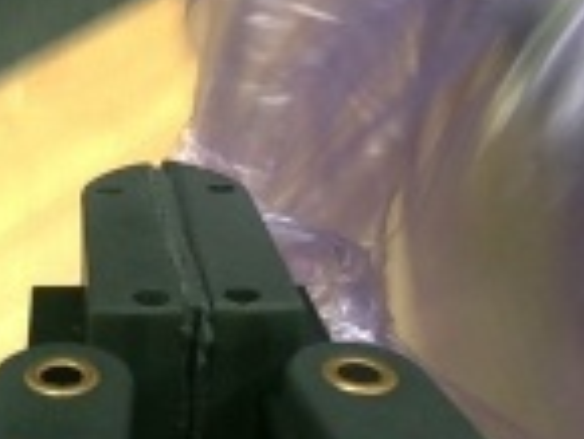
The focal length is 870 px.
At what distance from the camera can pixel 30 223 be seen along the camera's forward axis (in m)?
0.30

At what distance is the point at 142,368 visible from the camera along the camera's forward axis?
85 millimetres

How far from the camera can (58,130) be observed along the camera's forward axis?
1.092 feet

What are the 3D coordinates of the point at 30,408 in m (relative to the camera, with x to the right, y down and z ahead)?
(-0.021, 0.015, 0.068)

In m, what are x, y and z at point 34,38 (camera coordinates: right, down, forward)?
(-0.410, -0.291, 1.346)

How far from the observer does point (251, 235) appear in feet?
0.33

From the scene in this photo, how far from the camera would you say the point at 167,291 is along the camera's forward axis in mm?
88

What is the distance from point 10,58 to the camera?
130.9 cm

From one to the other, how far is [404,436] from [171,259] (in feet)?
0.11

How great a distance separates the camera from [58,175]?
31.9 cm

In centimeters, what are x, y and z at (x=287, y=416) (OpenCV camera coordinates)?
(-0.1, 1.7, 7.8)

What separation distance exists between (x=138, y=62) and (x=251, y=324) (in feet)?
0.96

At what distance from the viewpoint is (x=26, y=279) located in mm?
287

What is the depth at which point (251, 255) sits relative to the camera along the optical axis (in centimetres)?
9.6

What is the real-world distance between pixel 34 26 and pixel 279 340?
4.533 feet
